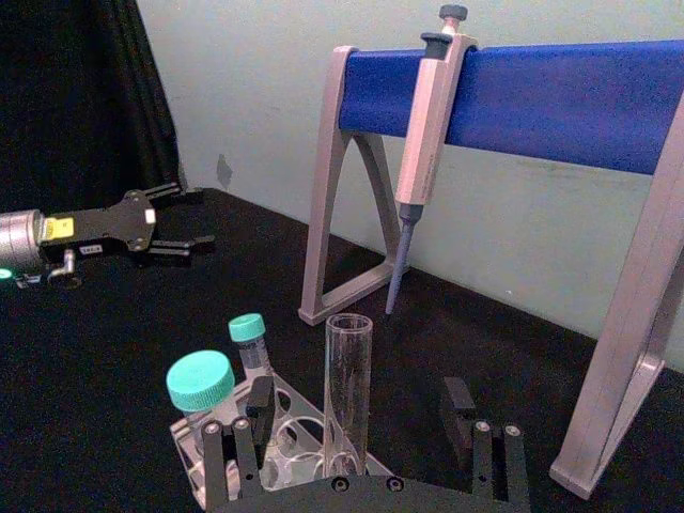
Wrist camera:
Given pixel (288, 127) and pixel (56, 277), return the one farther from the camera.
pixel (288, 127)
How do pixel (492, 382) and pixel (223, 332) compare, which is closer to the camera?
pixel (492, 382)
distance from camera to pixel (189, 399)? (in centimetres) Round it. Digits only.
22
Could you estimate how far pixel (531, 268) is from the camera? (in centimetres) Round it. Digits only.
45
